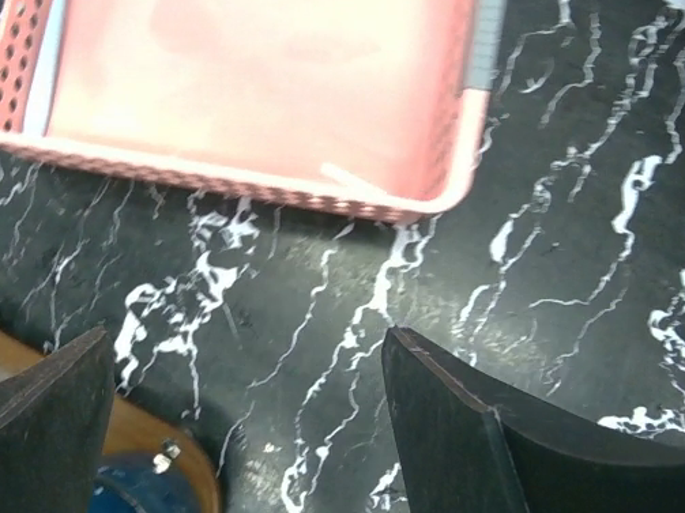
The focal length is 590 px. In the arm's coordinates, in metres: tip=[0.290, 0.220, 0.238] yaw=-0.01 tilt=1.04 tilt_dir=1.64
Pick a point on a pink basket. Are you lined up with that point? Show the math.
Pink basket: at (258, 65)
Going straight down, the gripper lands at: (291, 348)
Offset right in the image ≈ -0.018 m
Offset up in the image ≈ 0.184 m
Image right, in the arm's axes = (cos(yaw), sin(yaw)) = (cos(-0.01), sin(-0.01)) = (1.000, -0.010)
Image up, in the arm's axes = (-sin(yaw), cos(yaw)) = (0.010, 1.000)
Move = offset right × image right + offset up × image up = -0.018 × (1.000, -0.010) + 0.184 × (0.010, 1.000) = (-0.016, 0.184) m
New position = tip + move = (0.290, 0.220) + (-0.016, 0.184) = (0.274, 0.404) m
Distance to move = √((-0.016)² + 0.184²) = 0.185 m
Lined up (within 0.02 m)? 0.185 ≥ 0.02, so no
